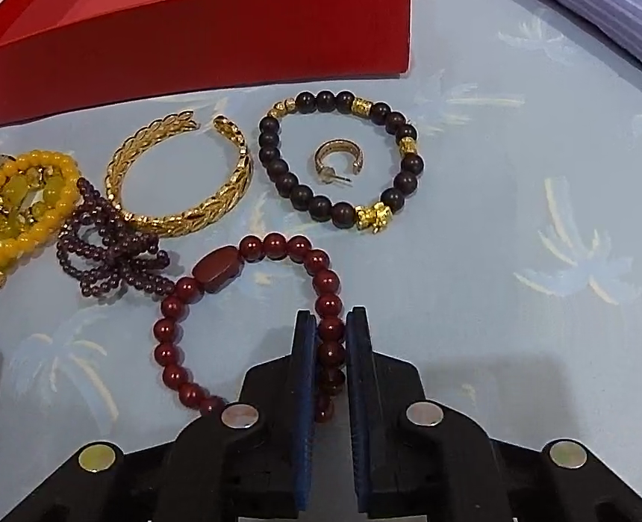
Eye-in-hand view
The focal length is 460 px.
Say the depth of the box @ [196, 62]. (in centimeters) Round it.
18 centimeters
Which has the larger distance to the camera, the spot at pixel [126, 212] or the spot at pixel [616, 276]?
The spot at pixel [126, 212]
What is the distance between the box @ [196, 62] and the spot at pixel [34, 301], measured point to point? (in centimeters) Round it.
12 centimeters
Say the depth of the spot at pixel [454, 302]. (in centimeters) Round it.
13 centimeters
Do you think the gold leaf cuff @ [174, 226] or the spot at pixel [411, 504] is closer to the camera?
The spot at pixel [411, 504]
The gold leaf cuff @ [174, 226] from the spot at pixel [456, 85], distance? (in centimeters) Round it.
13 centimeters
